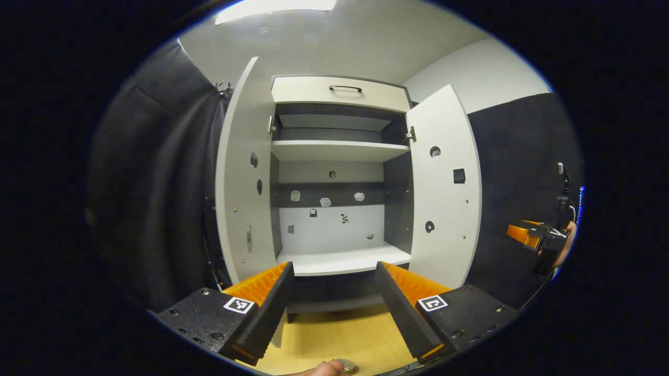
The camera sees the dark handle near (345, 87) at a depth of 47 cm.
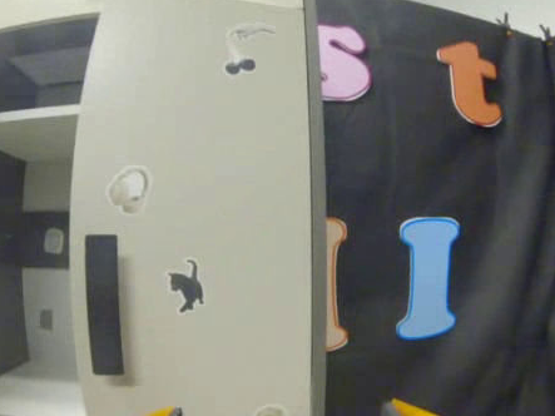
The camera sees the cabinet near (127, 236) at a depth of 39 cm.
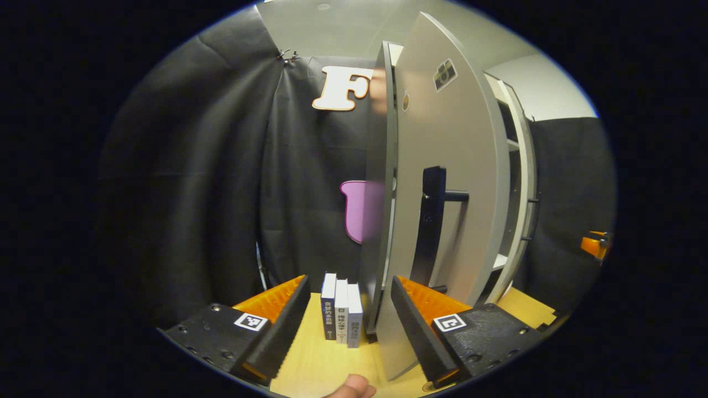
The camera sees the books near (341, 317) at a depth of 38 cm.
